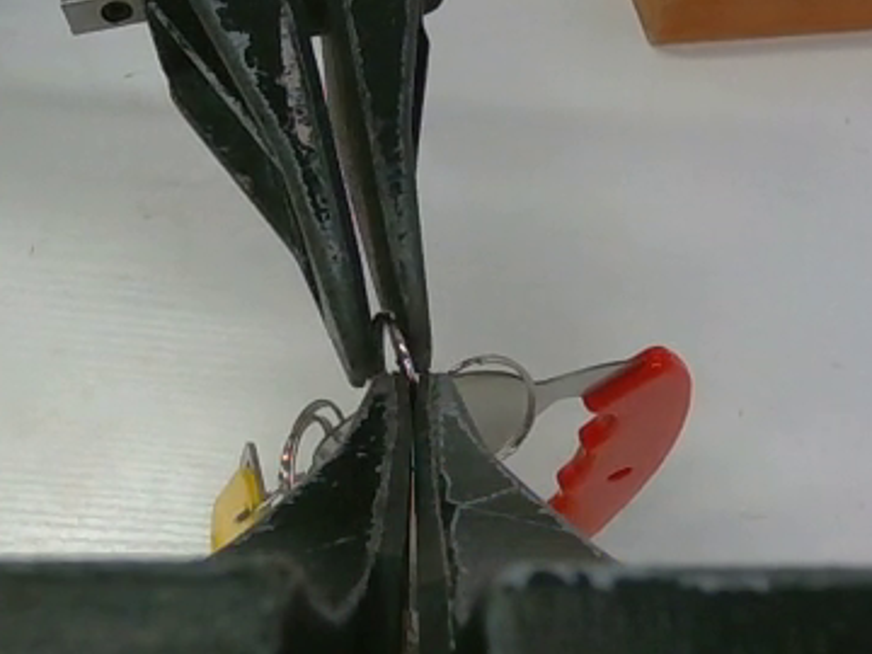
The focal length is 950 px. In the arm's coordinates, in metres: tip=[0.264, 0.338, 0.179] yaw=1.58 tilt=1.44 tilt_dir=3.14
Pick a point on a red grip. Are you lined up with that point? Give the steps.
Red grip: at (640, 403)
Where the gripper would land if it went straight down: (370, 624)
Error right in the image ~ 0.047 m
Error up in the image ~ 0.014 m
Image right, in the arm's axes = (cos(yaw), sin(yaw)) = (cos(1.58), sin(1.58)) = (-0.009, 1.000)
Image up, in the arm's axes = (-sin(yaw), cos(yaw)) = (-1.000, -0.009)
Move = error right * image right + error up * image up = 0.047 * (-0.009, 1.000) + 0.014 * (-1.000, -0.009) = (-0.014, 0.047) m
Target = tip + move = (0.264, 0.338) + (-0.014, 0.047) = (0.250, 0.385) m
Distance to move = sqrt((-0.014)**2 + 0.047**2) = 0.049 m
Lined up (within 0.02 m)? 0.049 >= 0.02, so no
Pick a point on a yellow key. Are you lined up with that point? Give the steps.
Yellow key: at (243, 497)
Where the gripper would land if it went straight down: (370, 624)
Error right in the image ~ -0.041 m
Error up in the image ~ 0.033 m
Image right, in the arm's axes = (cos(yaw), sin(yaw)) = (cos(1.58), sin(1.58)) = (-0.009, 1.000)
Image up, in the arm's axes = (-sin(yaw), cos(yaw)) = (-1.000, -0.009)
Move = error right * image right + error up * image up = -0.041 * (-0.009, 1.000) + 0.033 * (-1.000, -0.009) = (-0.033, -0.041) m
Target = tip + move = (0.264, 0.338) + (-0.033, -0.041) = (0.231, 0.297) m
Distance to move = sqrt((-0.033)**2 + (-0.041)**2) = 0.053 m
Lined up (within 0.02 m)? 0.053 >= 0.02, so no
